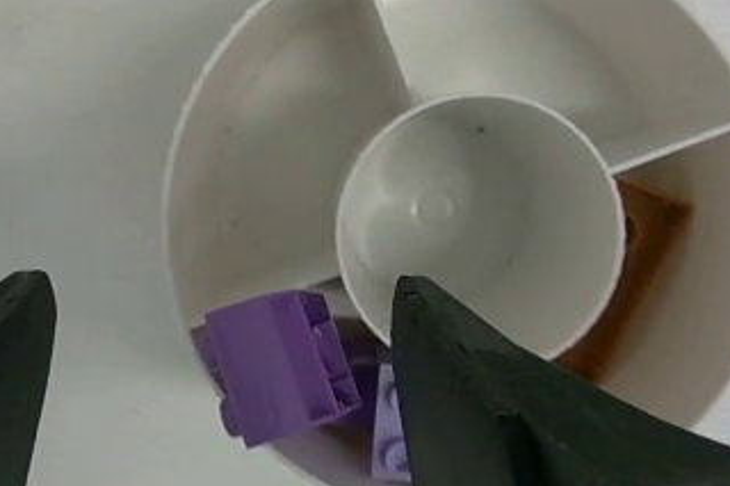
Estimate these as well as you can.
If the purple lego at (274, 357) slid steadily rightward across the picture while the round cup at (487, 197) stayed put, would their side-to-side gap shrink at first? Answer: Yes.
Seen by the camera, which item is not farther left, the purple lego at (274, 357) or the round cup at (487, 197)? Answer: The round cup.
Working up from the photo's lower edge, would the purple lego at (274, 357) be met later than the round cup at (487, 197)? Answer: No.
